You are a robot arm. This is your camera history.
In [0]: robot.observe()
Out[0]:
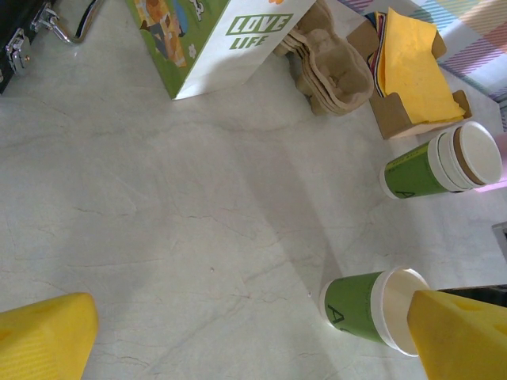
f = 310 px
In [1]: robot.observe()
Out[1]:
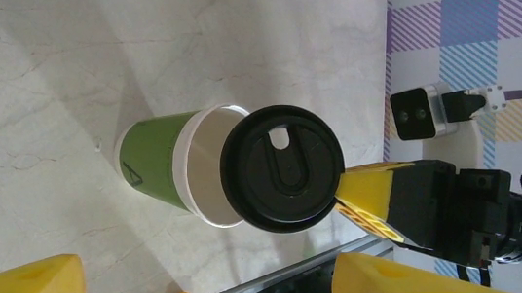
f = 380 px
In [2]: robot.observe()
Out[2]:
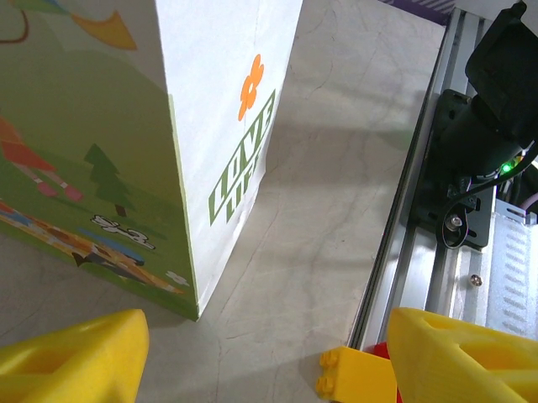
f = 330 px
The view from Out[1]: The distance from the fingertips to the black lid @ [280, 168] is 163 mm.
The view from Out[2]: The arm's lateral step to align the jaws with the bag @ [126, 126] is 35 mm to the left.
